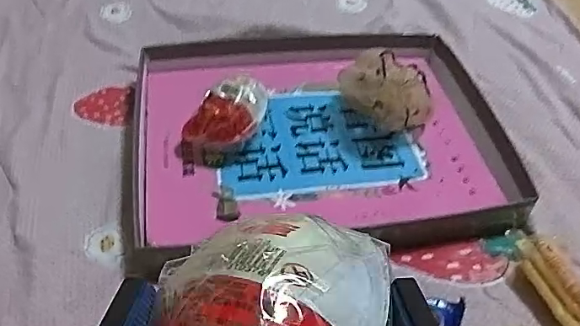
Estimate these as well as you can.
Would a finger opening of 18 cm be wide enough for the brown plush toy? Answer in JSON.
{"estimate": true}
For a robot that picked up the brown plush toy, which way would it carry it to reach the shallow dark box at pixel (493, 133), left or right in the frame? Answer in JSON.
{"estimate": "right"}
